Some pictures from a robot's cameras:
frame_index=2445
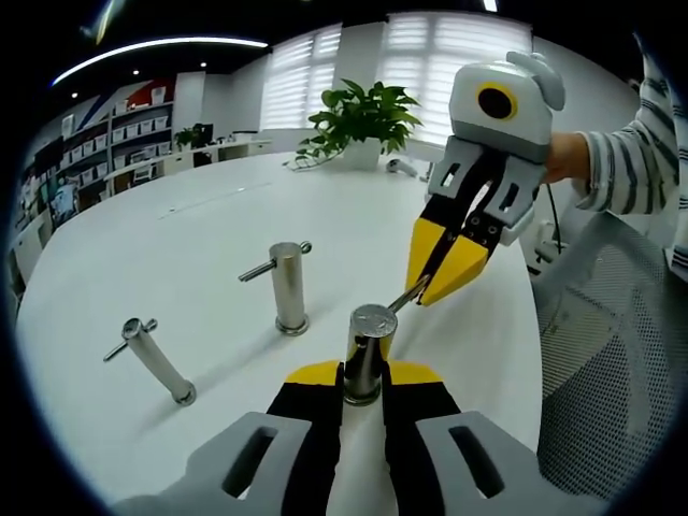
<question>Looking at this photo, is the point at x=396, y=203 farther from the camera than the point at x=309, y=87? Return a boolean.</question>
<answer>False</answer>
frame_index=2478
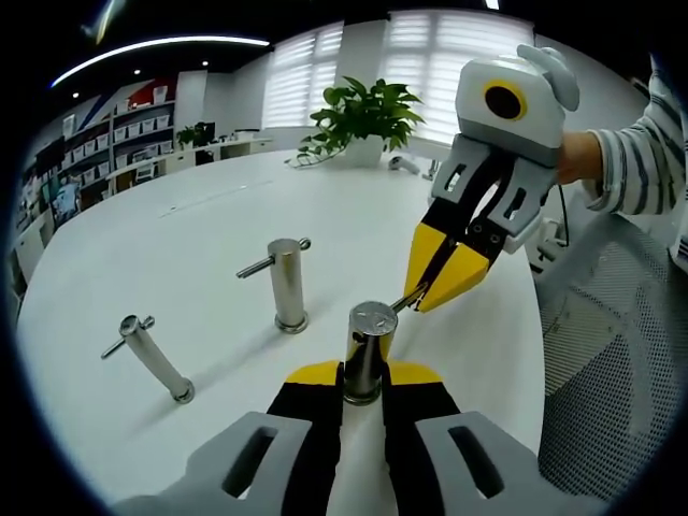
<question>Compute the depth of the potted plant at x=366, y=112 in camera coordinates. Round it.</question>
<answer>I'd say 66 centimeters.</answer>
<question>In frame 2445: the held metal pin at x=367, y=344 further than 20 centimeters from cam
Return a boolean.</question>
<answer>False</answer>
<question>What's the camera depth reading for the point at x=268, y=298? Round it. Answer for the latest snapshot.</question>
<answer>Maybe 18 centimeters.</answer>
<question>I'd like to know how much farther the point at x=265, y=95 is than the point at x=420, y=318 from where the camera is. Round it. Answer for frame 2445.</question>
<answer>That's about 290 centimeters.</answer>
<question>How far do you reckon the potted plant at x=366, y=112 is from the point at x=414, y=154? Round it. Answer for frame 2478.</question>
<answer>It comes to 179 centimeters.</answer>
